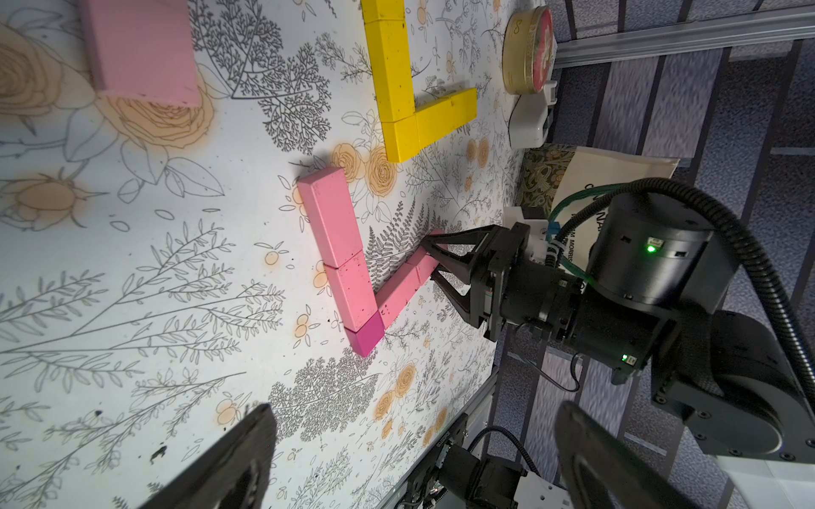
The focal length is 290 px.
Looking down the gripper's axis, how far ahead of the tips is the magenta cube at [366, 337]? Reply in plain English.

The along-axis distance from the fingertips to the magenta cube at [366, 337] works out to 12.9 cm.

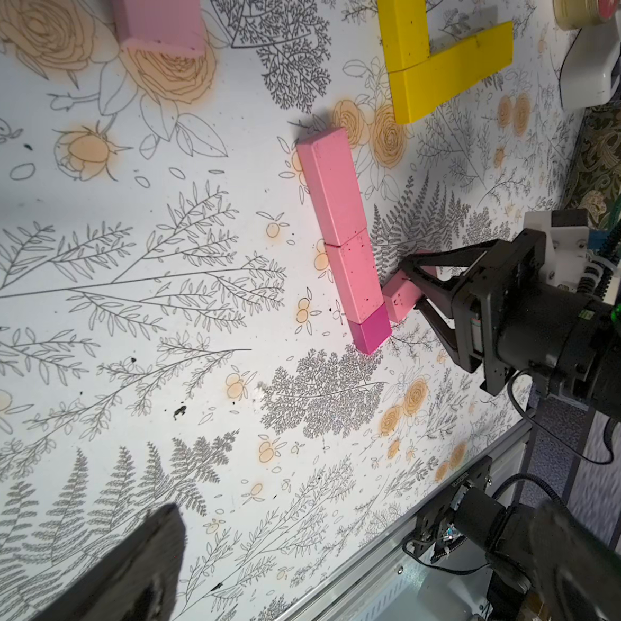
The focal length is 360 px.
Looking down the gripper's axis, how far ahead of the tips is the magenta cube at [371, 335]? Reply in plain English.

The along-axis distance from the fingertips to the magenta cube at [371, 335] works out to 17.7 cm.

